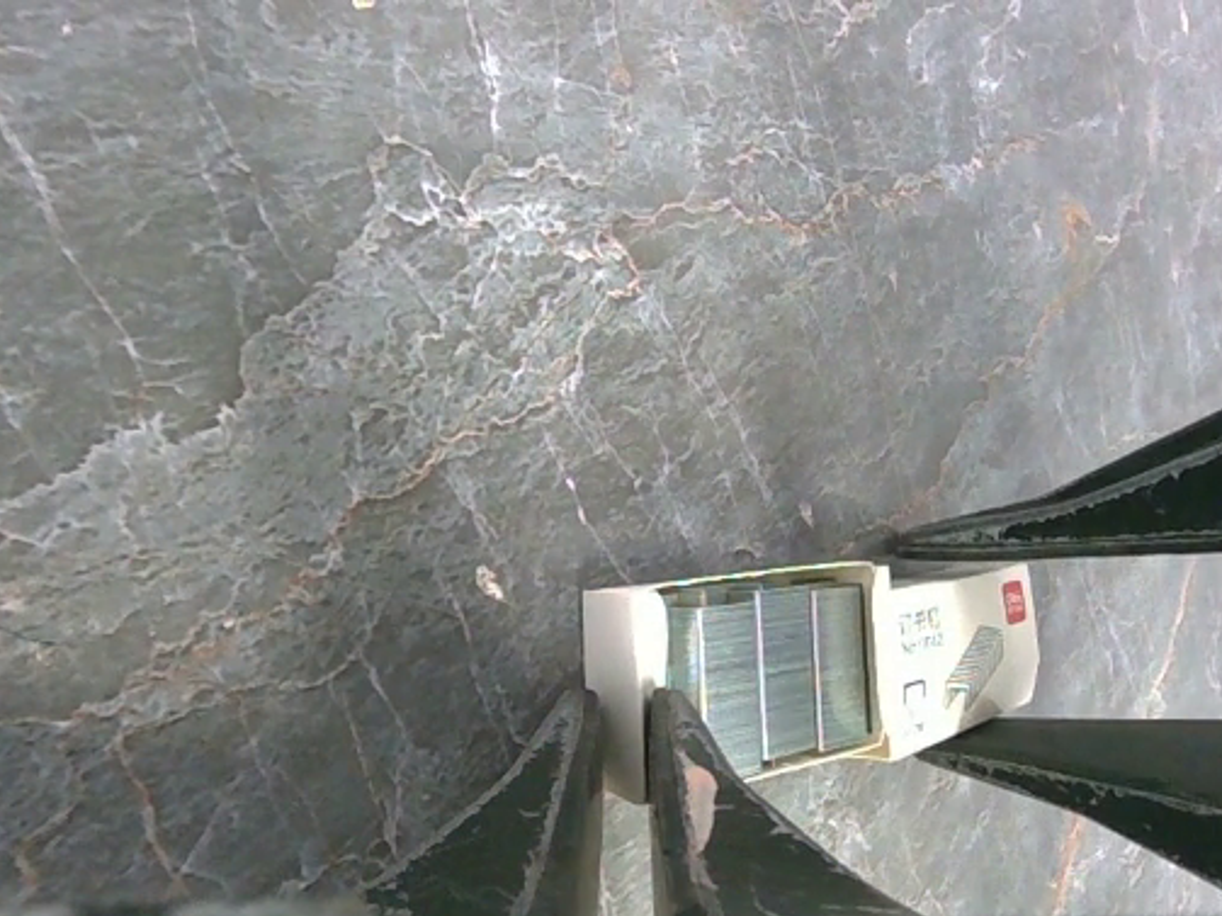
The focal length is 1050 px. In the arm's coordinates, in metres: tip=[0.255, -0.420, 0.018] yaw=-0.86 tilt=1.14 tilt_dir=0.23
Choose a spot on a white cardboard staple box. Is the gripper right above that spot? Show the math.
White cardboard staple box: at (951, 632)
Where the gripper would land: (585, 714)
Gap right in the image: about 0.072 m
Gap up in the image: about 0.012 m
Image right, in the arm's axes = (cos(yaw), sin(yaw)) = (cos(-0.86), sin(-0.86)) = (0.652, -0.758)
Image up, in the arm's axes = (-sin(yaw), cos(yaw)) = (0.758, 0.652)
Move = gap right * image right + gap up * image up = 0.072 * (0.652, -0.758) + 0.012 * (0.758, 0.652) = (0.056, -0.047) m
Goal = tip + move = (0.255, -0.420) + (0.056, -0.047) = (0.311, -0.467) m
Length of the move = sqrt(0.056^2 + (-0.047)^2) = 0.073 m
Lined up (within 0.02 m)? 0.073 >= 0.02, so no
